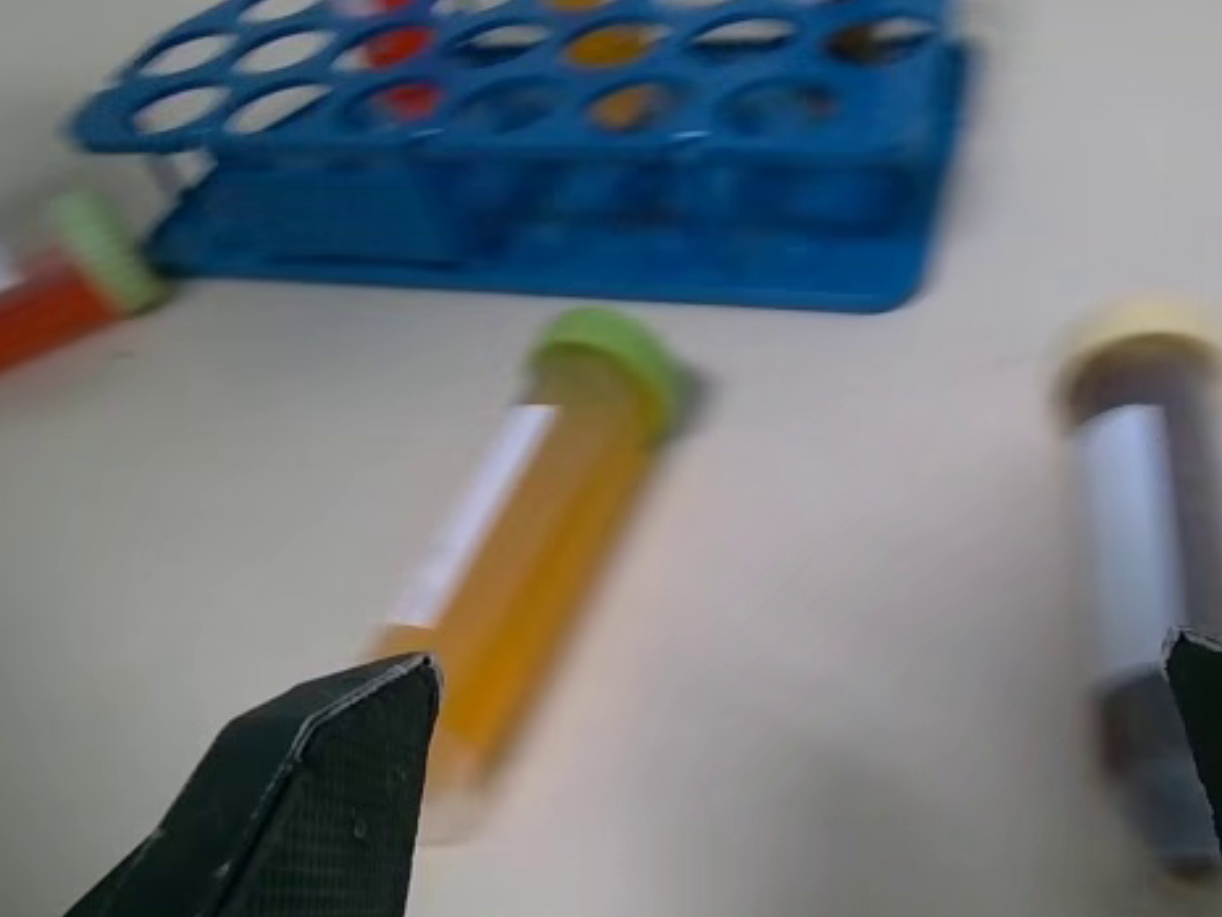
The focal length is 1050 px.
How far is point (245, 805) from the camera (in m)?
0.065
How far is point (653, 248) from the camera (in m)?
0.279
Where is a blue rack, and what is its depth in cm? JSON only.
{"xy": [561, 153], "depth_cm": 25.6}
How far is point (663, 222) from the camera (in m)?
0.281
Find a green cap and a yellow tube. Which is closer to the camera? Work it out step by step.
Green cap: pixel (608, 332), depth ≈ 23.1 cm
Yellow tube: pixel (492, 600), depth ≈ 19.6 cm
Comparison: 19.6 < 23.1
Closer to the camera: yellow tube
